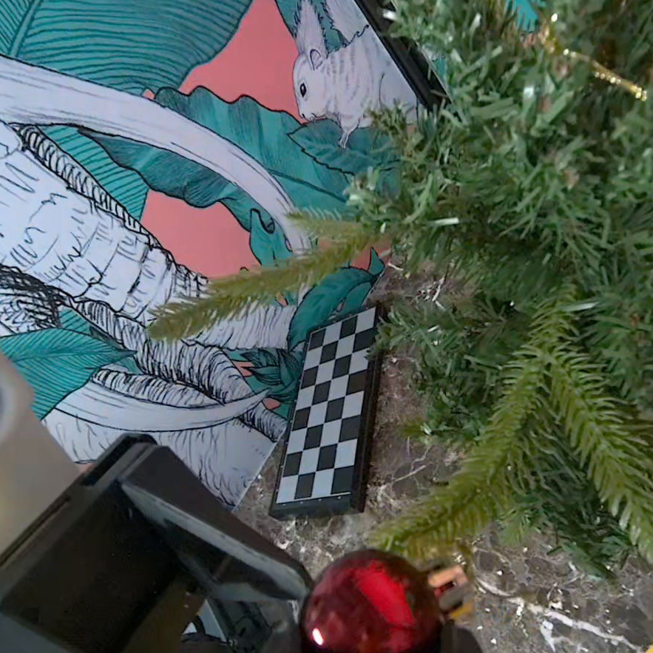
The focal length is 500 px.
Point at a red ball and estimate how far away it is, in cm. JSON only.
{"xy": [364, 610], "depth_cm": 8.8}
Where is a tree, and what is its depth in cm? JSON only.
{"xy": [564, 265], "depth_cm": 21.2}
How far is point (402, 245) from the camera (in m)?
0.19
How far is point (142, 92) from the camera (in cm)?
58.2
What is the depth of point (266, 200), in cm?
70.3
